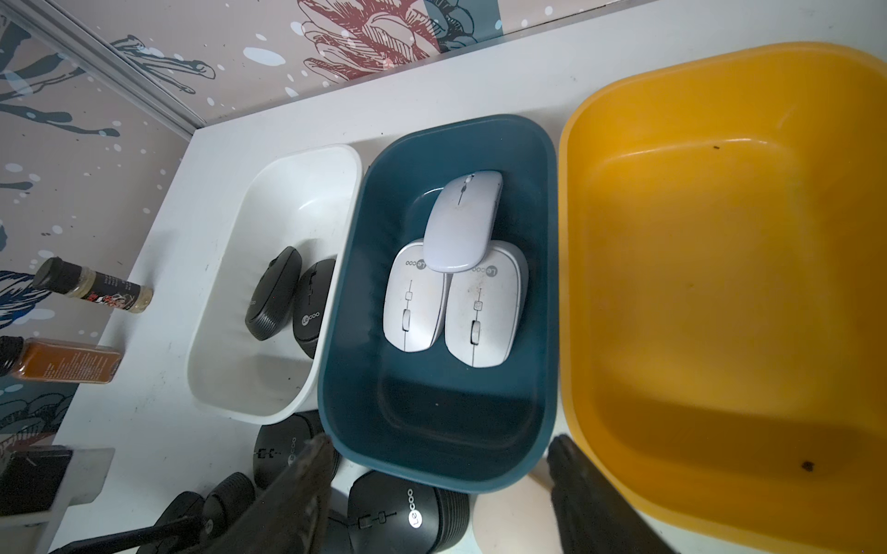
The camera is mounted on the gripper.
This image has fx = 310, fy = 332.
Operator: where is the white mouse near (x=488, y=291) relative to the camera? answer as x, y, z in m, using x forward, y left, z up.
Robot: (0.237, -0.036, -0.013)
